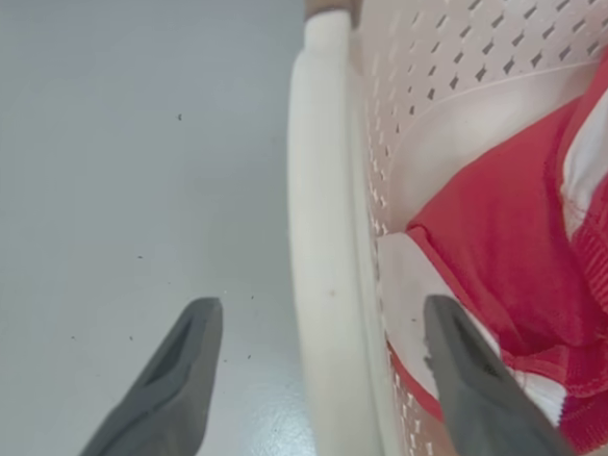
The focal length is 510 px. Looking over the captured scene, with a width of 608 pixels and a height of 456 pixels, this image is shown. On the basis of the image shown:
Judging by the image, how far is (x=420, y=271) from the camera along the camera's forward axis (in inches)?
7.08

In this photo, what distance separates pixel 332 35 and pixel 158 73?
18.6 cm

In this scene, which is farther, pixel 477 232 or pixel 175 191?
pixel 175 191

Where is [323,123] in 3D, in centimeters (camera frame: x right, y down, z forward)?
(0.3, -1.8, 8.9)

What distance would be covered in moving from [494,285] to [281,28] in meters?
0.157

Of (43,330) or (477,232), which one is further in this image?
(43,330)

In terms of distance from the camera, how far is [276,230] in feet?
0.811

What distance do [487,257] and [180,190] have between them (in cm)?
14.8

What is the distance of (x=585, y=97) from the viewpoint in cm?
18.6

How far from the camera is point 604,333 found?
0.562ft

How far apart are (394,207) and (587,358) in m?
0.093

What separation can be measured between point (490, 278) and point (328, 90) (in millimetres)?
129

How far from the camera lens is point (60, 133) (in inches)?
10.29

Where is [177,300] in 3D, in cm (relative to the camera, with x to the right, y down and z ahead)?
(-6.2, 3.5, 25.2)

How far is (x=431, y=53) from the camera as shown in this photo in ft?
0.589

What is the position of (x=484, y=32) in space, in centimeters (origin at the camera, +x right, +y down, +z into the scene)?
(6.5, -7.1, 18.2)

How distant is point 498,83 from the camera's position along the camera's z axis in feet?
0.697

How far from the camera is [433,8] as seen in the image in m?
0.158

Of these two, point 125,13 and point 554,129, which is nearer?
point 554,129

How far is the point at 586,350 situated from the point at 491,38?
119 mm

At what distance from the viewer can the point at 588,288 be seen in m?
0.174
